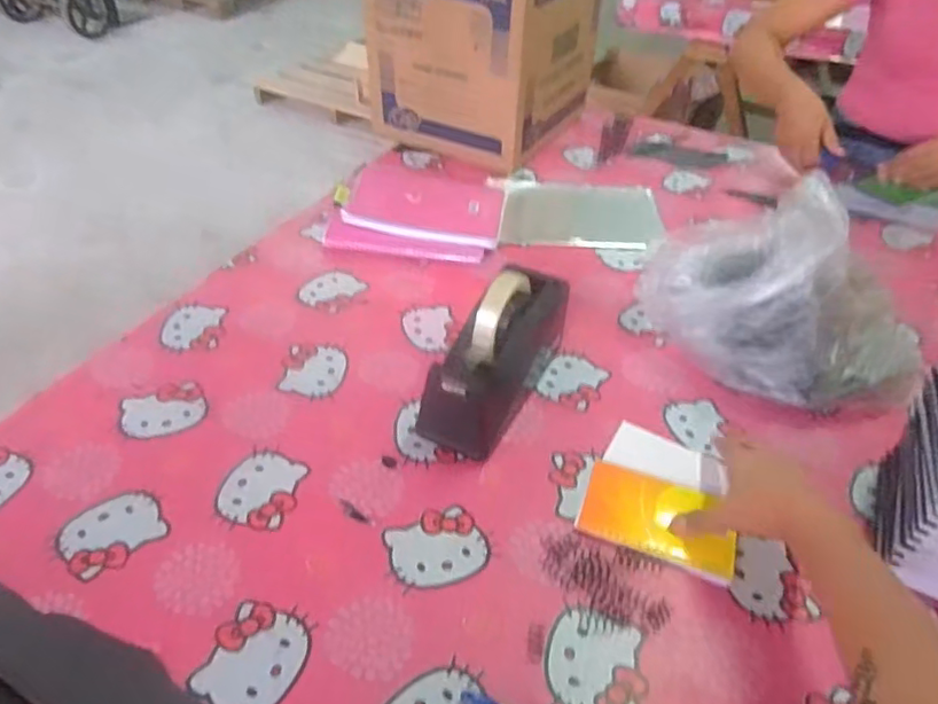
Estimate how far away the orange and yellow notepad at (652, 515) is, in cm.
59.9
